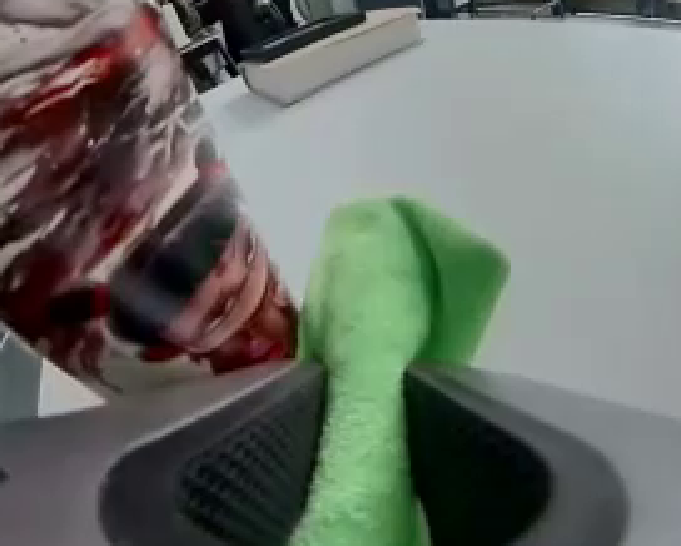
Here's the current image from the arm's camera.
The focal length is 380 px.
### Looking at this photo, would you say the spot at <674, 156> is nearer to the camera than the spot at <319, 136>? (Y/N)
Y

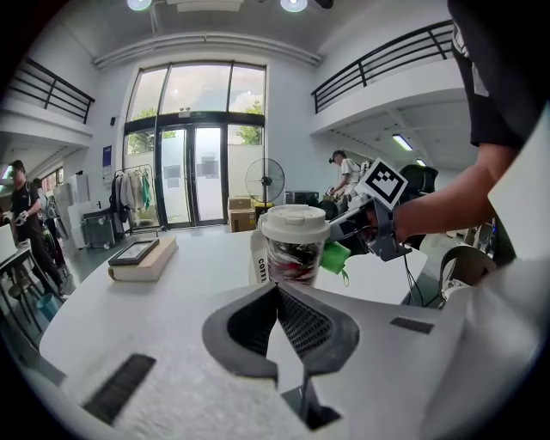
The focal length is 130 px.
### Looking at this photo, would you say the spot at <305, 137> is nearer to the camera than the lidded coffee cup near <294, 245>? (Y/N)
N

